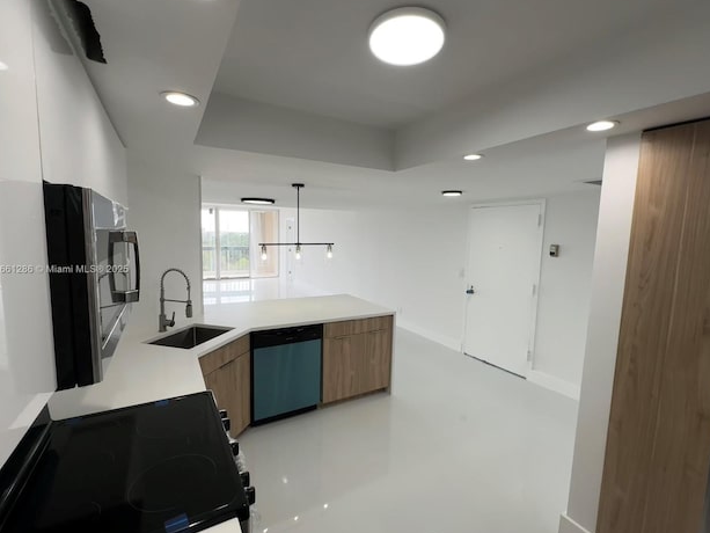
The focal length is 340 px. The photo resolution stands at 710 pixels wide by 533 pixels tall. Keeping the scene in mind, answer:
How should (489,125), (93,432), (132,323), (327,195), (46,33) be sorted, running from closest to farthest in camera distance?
(46,33) < (93,432) < (489,125) < (132,323) < (327,195)

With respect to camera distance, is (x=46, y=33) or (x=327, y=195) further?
(x=327, y=195)

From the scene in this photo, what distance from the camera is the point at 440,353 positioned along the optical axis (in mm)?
4854

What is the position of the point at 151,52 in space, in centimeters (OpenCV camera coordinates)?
(-60, -62, 98)

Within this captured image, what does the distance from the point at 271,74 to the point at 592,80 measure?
1376 mm

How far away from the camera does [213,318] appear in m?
2.89

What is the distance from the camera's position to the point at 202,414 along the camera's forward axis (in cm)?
137

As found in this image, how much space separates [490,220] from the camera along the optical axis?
4450mm

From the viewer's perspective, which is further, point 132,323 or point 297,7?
point 132,323

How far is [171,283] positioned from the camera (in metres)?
2.94

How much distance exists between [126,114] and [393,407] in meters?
3.06

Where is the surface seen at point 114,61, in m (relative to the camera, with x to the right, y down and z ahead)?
(-0.75, -0.63, 1.04)

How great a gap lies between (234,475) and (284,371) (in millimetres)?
1882

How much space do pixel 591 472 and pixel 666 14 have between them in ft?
6.69

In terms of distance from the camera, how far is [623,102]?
1266mm

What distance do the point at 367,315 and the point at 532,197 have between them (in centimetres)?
240

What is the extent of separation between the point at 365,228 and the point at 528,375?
4.19 m

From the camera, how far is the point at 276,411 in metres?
2.91

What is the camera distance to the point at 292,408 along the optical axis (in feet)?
9.78

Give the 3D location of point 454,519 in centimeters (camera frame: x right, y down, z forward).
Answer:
(59, 151, 200)

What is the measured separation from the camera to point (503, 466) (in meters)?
2.49

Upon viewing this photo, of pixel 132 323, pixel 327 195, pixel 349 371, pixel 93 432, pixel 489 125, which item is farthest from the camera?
pixel 327 195

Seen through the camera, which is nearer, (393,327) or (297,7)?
(297,7)
